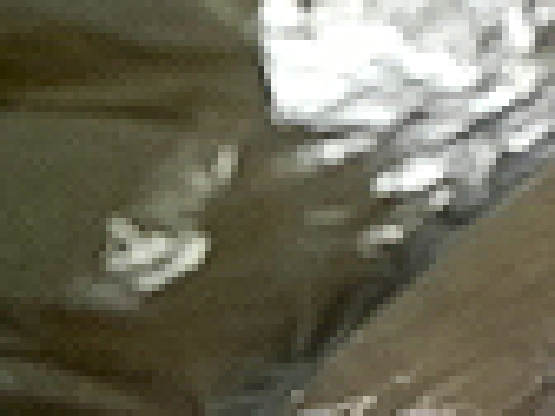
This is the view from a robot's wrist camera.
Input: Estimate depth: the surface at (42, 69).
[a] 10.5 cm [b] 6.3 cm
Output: b
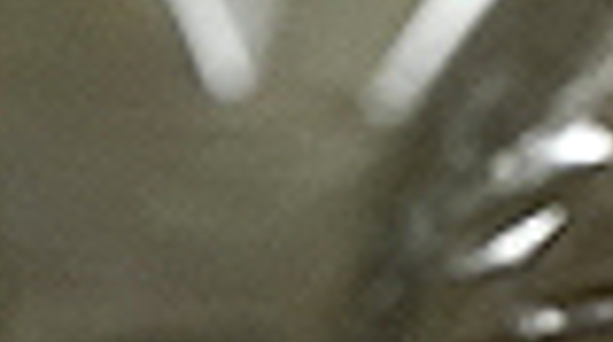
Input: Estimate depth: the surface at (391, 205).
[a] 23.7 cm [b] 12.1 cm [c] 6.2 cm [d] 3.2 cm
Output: b
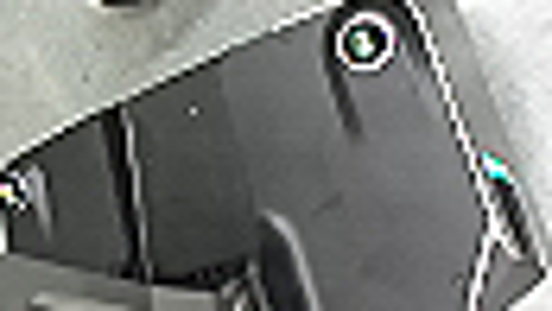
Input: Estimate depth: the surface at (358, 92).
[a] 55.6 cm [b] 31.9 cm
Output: a
